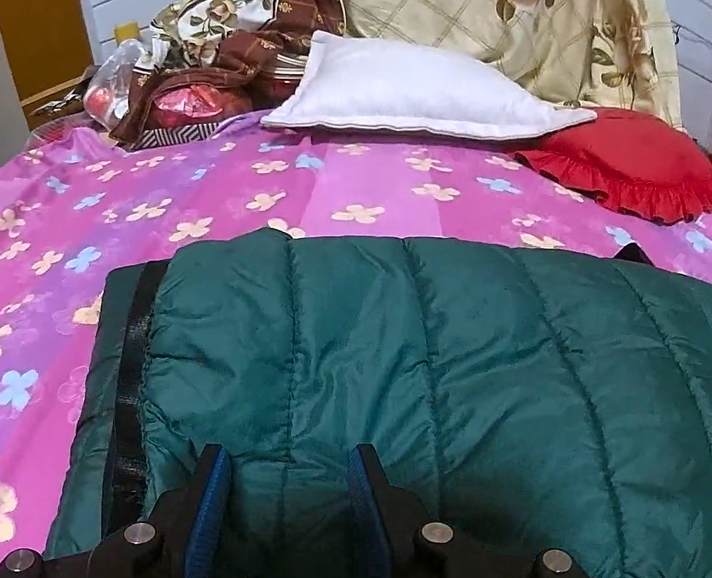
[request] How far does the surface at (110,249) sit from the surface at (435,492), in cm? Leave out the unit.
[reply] 34.0
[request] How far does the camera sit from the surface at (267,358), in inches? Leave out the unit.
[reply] 4.4
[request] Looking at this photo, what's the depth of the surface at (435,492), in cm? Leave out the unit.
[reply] 9.2
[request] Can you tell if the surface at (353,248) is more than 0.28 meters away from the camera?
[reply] no
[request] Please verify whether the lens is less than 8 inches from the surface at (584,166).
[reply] no
